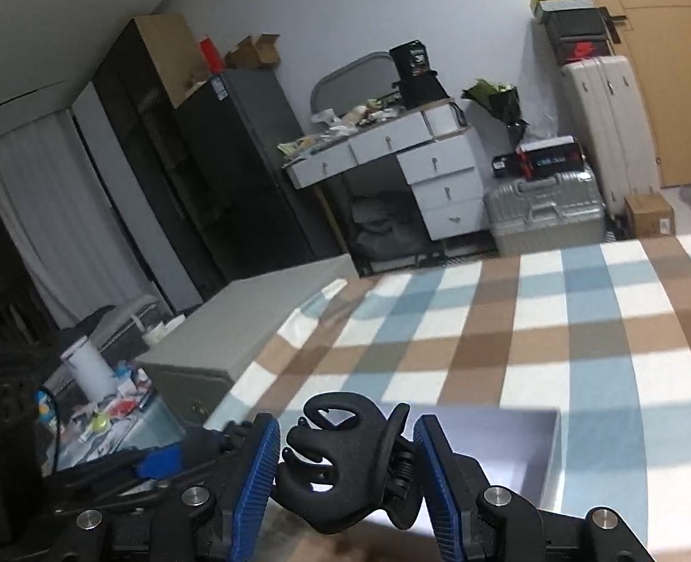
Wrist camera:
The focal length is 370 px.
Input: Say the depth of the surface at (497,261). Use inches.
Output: 21.4
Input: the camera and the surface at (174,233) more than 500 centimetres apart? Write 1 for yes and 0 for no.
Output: 0
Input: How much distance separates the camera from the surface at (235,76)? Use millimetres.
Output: 1856
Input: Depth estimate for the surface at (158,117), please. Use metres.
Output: 2.226
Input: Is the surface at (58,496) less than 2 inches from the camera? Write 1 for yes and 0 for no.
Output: 0
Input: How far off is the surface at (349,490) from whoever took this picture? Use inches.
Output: 3.8
